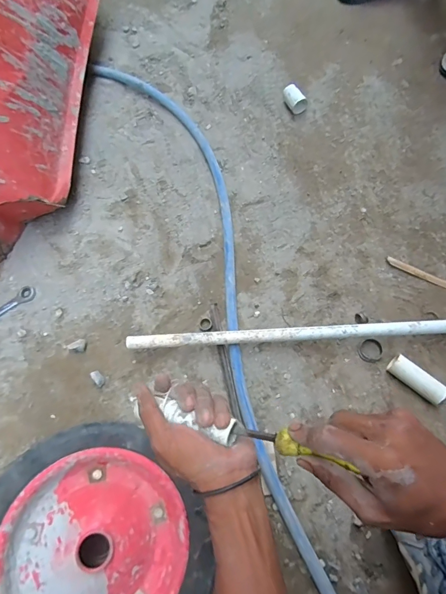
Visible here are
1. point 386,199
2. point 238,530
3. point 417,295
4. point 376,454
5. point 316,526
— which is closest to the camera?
point 376,454

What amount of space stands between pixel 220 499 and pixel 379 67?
894 millimetres

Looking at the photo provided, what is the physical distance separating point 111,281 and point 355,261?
428 mm

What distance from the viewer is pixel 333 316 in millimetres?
624

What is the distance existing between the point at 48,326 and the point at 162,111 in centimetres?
48.6

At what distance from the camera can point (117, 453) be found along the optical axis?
0.504 meters

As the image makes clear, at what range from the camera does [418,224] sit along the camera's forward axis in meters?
0.672

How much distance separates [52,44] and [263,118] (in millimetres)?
416

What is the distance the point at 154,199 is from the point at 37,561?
1.906ft

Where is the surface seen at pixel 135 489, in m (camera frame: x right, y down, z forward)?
(-0.118, 0.259, 0.506)

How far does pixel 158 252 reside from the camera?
67.8 cm

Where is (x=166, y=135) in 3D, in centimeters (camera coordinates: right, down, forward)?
(-11.3, -32.6, 75.8)

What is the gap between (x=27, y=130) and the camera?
63.2 cm

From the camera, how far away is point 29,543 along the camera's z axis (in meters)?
0.462

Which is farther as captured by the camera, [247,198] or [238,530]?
[247,198]

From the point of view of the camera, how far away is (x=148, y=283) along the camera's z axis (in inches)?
25.88

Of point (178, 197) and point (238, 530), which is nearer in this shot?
point (238, 530)

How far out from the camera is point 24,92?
629mm

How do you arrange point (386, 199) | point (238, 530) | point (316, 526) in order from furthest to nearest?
point (386, 199)
point (316, 526)
point (238, 530)

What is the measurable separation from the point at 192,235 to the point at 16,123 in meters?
0.338

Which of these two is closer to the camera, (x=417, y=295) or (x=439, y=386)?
(x=439, y=386)

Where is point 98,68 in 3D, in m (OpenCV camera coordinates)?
(-0.266, -0.490, 0.803)

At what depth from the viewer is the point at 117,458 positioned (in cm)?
50.4
